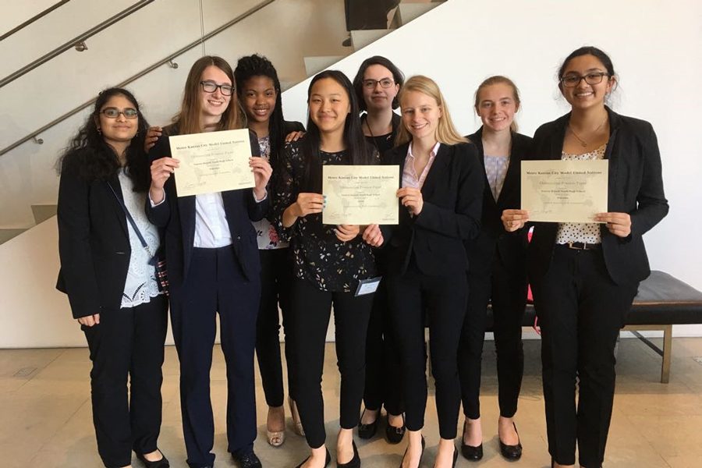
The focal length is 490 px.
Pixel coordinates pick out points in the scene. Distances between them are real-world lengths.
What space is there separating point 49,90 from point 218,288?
2.44 m

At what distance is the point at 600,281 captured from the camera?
171 cm

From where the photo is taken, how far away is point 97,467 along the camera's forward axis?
2215mm

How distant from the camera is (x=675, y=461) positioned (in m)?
2.16

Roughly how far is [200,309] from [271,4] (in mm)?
2457

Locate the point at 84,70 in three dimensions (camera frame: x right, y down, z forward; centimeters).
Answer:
(-182, -112, 338)

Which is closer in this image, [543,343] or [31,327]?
[543,343]

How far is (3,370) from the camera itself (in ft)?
10.6

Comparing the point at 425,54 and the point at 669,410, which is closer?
the point at 669,410

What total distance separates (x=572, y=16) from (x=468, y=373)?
2466 mm

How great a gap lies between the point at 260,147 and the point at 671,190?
9.58ft

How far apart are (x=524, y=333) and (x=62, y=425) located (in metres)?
2.97

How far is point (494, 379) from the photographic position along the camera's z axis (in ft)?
9.80

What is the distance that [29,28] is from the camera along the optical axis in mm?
3229

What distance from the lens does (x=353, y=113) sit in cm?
180

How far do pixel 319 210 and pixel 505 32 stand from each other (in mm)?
2230

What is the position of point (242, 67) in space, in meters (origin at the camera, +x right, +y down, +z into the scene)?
(-0.45, -0.69, 2.06)

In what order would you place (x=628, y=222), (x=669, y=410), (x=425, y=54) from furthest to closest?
1. (x=425, y=54)
2. (x=669, y=410)
3. (x=628, y=222)

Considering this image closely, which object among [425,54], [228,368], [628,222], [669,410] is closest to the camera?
[628,222]

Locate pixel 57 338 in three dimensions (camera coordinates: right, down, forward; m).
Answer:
(-2.13, 0.76, 3.58)

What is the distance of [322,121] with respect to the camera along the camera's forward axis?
5.77 feet

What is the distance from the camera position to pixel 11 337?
3555 mm

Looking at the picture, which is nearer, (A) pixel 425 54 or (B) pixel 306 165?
(B) pixel 306 165
